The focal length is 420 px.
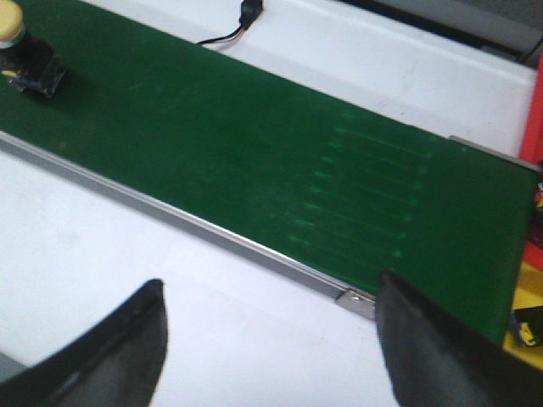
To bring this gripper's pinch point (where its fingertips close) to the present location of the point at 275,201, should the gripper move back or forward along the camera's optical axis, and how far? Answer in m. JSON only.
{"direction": "forward", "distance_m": 0.205}

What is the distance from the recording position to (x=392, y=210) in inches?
12.62

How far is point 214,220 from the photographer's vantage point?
315mm

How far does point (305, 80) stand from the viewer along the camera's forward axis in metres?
0.446

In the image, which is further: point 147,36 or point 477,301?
point 147,36

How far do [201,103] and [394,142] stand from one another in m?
0.163

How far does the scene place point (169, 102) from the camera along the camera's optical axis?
353 millimetres

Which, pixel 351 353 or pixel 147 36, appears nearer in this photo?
pixel 351 353

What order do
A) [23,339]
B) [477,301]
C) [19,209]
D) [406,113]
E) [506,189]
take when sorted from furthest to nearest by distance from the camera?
[406,113] → [19,209] → [23,339] → [506,189] → [477,301]

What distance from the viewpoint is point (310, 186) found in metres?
0.326

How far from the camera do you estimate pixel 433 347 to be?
0.080m

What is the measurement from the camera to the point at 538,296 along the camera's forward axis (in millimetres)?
365

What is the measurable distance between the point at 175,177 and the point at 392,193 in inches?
6.69

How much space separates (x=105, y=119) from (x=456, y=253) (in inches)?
11.60

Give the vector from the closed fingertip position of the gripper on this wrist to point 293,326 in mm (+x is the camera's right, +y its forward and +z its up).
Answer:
(18, 239, -80)

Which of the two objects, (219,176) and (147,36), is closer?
(219,176)

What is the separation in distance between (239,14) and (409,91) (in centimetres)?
20.7

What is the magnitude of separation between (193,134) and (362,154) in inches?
5.47

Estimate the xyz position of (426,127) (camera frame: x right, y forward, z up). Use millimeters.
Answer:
(160, 426, 67)

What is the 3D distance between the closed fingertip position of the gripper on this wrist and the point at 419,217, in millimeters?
232

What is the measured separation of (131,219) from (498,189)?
1.029ft

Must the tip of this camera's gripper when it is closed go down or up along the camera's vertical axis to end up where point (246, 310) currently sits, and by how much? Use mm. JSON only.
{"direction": "down", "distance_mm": 69}

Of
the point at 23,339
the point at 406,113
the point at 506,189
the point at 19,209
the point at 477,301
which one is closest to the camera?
the point at 477,301

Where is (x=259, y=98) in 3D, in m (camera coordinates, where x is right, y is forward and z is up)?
(-0.008, 0.354, 0.081)

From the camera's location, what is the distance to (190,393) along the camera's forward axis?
13.20 inches

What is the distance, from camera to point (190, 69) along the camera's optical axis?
365 mm

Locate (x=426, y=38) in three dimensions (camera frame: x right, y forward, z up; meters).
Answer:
(0.175, 0.469, 0.173)
